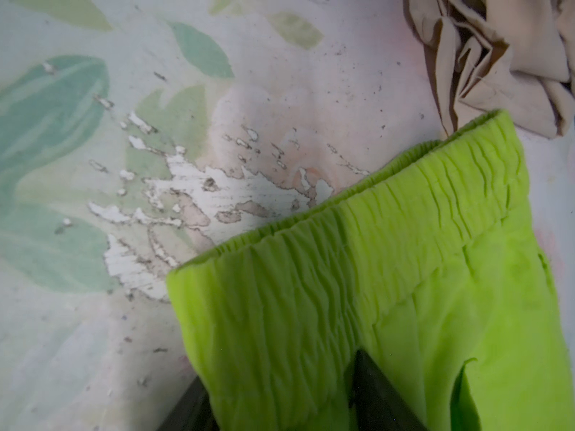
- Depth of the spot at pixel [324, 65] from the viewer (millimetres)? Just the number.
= 137
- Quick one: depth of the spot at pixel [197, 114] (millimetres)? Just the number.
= 102
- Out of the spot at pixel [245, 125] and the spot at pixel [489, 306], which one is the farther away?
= spot at pixel [489, 306]
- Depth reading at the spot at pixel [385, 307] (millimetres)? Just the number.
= 111
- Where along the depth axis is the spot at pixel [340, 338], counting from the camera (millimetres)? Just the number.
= 93
